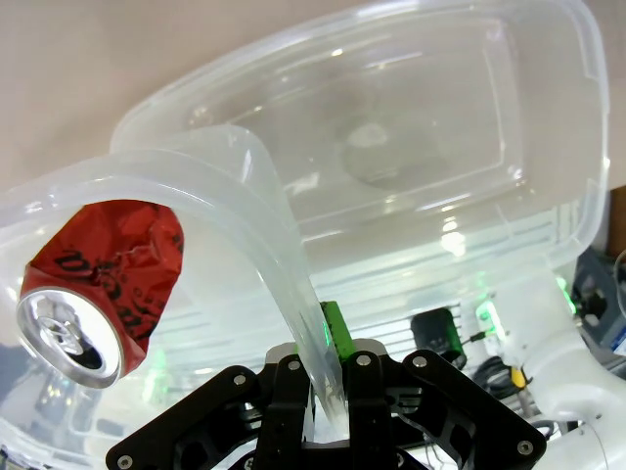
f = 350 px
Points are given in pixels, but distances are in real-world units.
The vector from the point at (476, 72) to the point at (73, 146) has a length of 373 mm.
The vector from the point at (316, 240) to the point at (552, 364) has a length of 372 mm.
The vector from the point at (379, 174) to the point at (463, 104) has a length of 97 mm.
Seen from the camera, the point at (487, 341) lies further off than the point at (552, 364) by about 154 mm.
